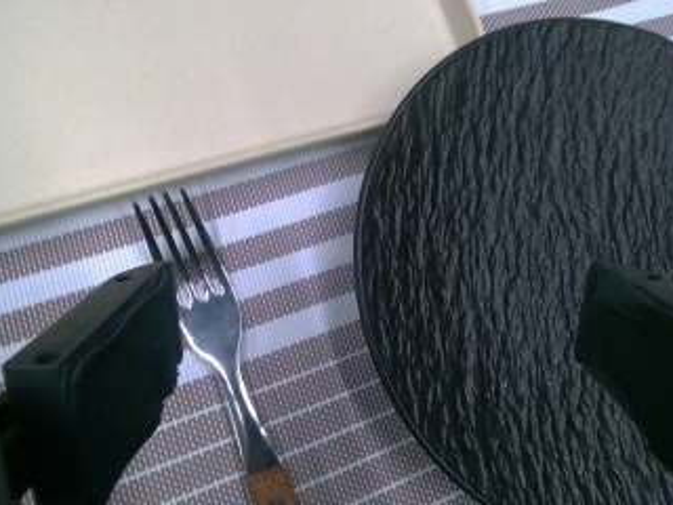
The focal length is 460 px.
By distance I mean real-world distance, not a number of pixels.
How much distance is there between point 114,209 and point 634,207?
0.714 ft

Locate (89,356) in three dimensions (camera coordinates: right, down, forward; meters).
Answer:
(-0.034, 0.014, 0.063)

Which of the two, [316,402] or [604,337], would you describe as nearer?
[604,337]

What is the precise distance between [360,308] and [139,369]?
93 mm

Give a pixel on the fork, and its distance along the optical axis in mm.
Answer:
(207, 325), 172 mm

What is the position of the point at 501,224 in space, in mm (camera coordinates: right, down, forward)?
(68, -12, 188)

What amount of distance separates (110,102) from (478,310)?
0.168 metres

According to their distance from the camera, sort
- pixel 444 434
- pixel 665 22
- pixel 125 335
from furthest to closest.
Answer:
1. pixel 665 22
2. pixel 444 434
3. pixel 125 335

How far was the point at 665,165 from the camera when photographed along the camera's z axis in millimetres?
202

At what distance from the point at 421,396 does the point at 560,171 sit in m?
0.115

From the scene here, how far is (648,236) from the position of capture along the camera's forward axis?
19.9 cm

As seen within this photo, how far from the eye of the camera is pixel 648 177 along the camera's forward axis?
0.201 metres

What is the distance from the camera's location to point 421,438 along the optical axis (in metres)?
0.156

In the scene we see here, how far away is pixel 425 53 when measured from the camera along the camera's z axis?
0.678ft

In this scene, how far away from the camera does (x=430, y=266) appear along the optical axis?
17.6cm

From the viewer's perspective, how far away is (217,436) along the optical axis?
16.7 cm

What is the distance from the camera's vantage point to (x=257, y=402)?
0.566 feet

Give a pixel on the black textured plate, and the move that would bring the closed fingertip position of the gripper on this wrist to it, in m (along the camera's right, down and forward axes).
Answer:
(564, 243), offset (0.088, -0.010, 0.080)

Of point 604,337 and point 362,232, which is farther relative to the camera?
point 362,232
